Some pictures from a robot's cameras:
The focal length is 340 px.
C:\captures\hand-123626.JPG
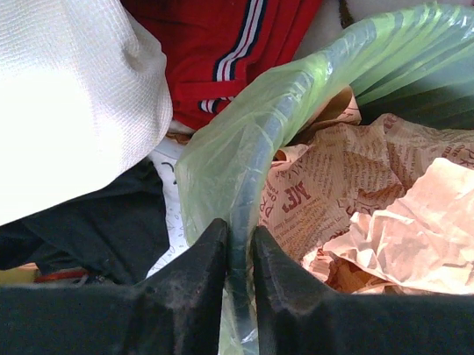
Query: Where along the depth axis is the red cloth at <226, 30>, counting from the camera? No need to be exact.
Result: 32 centimeters.
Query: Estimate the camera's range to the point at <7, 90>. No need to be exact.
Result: 23 centimeters.
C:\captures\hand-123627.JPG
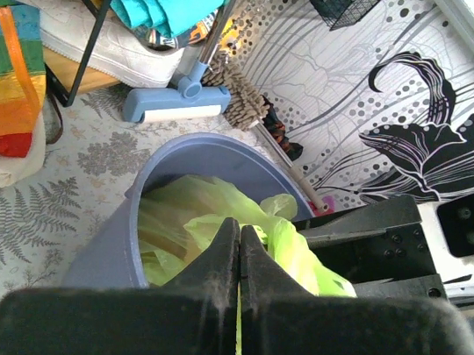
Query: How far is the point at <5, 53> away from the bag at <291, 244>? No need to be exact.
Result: 56 centimeters.
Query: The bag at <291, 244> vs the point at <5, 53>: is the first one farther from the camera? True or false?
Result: False.
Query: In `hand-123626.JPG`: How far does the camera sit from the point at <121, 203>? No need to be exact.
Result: 33 centimeters.
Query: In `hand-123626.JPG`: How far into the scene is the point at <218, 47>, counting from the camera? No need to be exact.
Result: 32 centimeters.
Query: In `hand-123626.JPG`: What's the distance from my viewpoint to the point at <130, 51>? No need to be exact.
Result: 22 centimeters.
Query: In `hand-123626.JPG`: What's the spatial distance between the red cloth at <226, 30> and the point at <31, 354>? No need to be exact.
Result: 32 centimeters.
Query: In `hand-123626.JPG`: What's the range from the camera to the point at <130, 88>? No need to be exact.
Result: 23 centimeters.
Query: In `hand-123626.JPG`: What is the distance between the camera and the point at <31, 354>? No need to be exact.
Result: 3 centimeters.
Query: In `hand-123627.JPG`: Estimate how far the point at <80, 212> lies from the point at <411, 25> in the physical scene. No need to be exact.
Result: 70 centimeters.
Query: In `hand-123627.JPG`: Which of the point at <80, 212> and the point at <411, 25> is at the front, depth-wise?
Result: The point at <80, 212>.
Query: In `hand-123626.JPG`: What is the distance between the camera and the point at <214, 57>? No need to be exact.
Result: 31 centimeters.
